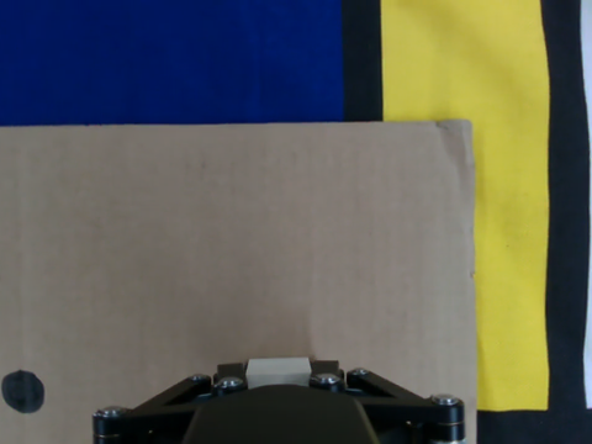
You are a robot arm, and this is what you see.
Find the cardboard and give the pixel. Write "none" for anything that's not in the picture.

<179, 247>

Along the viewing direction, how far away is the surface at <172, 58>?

The surface at <172, 58> sits 28.8 cm from the camera.

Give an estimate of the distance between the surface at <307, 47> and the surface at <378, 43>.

The estimated distance from the surface at <378, 43> to the surface at <307, 47> is 3.6 cm.

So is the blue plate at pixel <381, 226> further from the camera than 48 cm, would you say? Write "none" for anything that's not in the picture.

none

